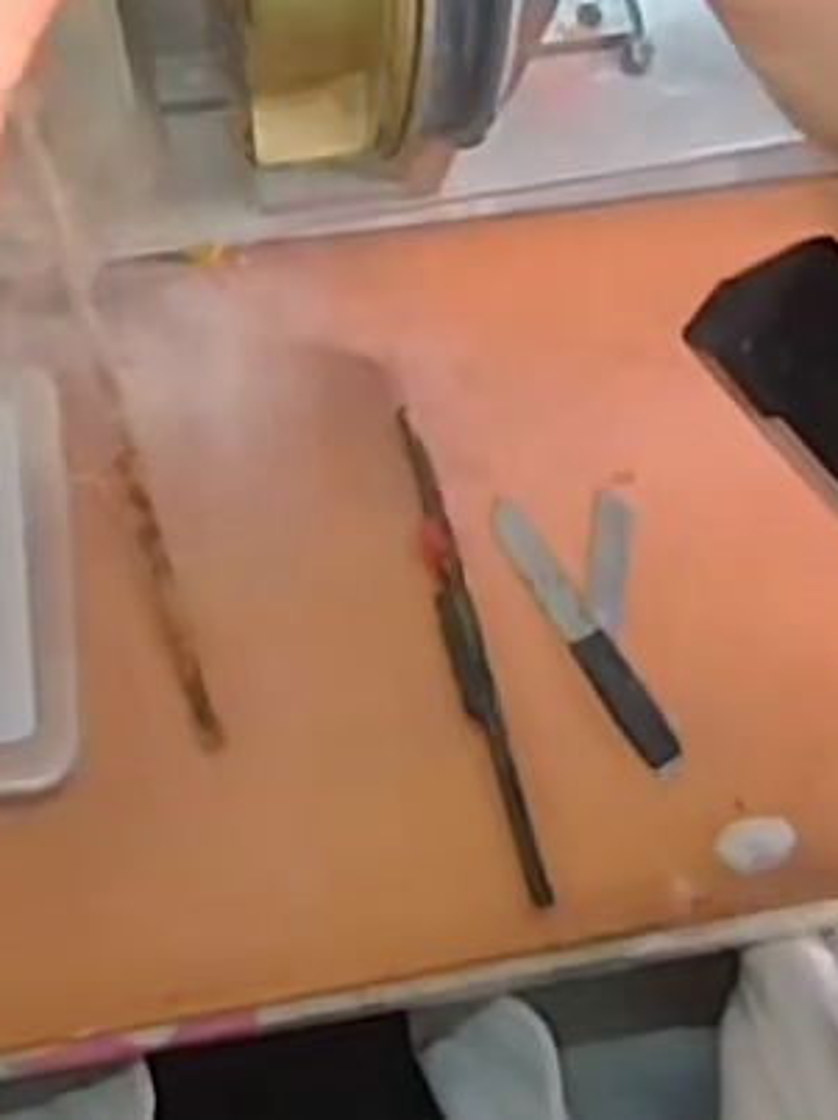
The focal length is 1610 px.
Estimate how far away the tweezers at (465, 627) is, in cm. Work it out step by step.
Edges: (402, 409), (537, 907)
Actual span across the line of sight ≈ 12.9 cm
Span in pixels = √((537 - 402)² + (907 - 409)²) = 516 px
Depth = focal length × actual span / span in pixels = 1610 × 12.9 / 516 = 40.2 cm
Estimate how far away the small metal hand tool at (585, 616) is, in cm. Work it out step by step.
Edges: (500, 498), (674, 765)
Actual span across the line of sight ≈ 8.2 cm
Span in pixels = √((674 - 500)² + (765 - 498)²) = 319 px
Depth = focal length × actual span / span in pixels = 1610 × 8.2 / 319 = 41.4 cm
